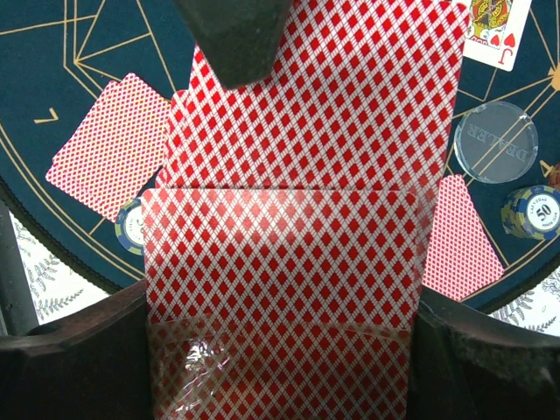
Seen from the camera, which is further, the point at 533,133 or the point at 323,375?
the point at 533,133

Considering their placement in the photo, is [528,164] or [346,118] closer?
[346,118]

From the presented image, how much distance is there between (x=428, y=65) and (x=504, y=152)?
252 millimetres

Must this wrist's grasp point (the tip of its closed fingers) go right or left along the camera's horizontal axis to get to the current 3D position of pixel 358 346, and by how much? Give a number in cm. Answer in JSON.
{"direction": "right", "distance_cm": 1.9}

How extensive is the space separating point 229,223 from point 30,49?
11.28 inches

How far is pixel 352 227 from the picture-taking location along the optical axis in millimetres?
84

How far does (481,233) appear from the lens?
293 millimetres

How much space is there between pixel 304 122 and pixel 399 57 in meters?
0.025

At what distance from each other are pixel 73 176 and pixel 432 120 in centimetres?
26.6

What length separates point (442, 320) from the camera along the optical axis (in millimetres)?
79

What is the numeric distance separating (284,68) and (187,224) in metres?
0.042

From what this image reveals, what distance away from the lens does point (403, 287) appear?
0.278 feet

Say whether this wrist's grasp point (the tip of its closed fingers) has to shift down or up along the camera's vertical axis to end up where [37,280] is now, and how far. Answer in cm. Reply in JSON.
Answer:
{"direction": "down", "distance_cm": 3.2}

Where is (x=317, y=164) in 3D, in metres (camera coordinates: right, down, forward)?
(0.008, -0.010, 0.086)

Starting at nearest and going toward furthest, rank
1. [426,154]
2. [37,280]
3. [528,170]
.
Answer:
[426,154]
[37,280]
[528,170]

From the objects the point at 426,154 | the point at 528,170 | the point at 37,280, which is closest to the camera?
the point at 426,154

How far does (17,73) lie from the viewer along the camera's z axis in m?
0.276

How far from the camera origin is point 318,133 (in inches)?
3.40

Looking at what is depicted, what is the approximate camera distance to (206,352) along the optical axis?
89mm

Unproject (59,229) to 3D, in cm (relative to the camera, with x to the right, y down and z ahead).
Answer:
(-16.0, 1.4, 27.2)

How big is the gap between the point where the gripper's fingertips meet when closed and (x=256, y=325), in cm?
6.2

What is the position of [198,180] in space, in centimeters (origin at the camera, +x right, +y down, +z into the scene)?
(-1.9, -0.7, 8.9)

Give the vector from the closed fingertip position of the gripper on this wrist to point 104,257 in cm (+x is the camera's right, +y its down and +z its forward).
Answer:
(-12.6, 1.5, 12.4)

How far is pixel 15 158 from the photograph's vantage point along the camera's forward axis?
27.3 centimetres

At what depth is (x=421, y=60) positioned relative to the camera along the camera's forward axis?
8.4 centimetres

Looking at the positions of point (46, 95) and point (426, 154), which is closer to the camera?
point (426, 154)
